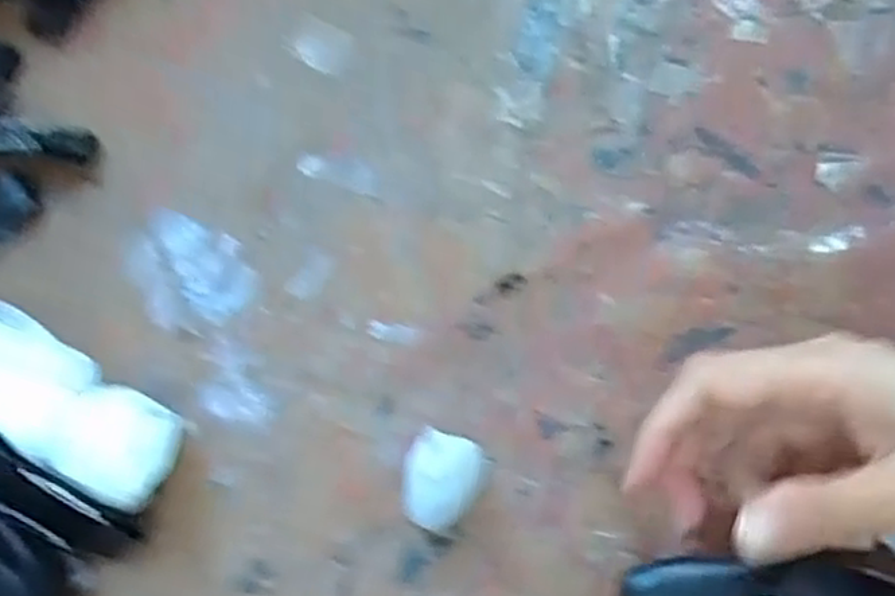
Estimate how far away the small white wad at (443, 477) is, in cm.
35.4
